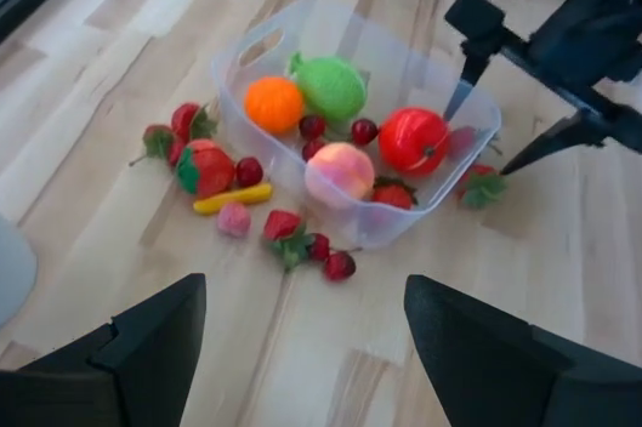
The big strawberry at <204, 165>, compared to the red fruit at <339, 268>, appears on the left side in the image.
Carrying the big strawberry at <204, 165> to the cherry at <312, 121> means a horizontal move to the right in the frame.
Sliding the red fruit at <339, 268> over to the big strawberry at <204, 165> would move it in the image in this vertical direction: up.
